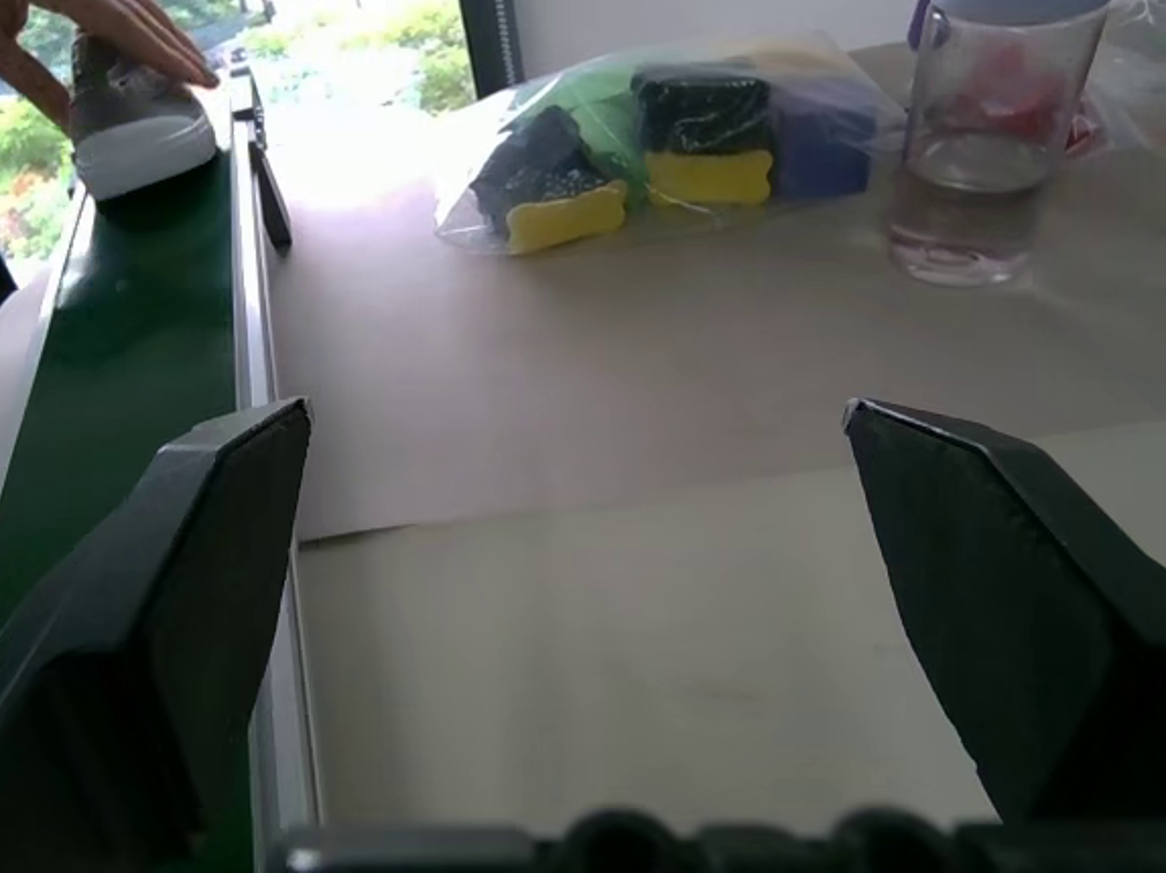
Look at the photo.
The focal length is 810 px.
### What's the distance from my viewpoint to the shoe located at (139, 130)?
357 mm

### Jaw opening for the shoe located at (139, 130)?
53 mm

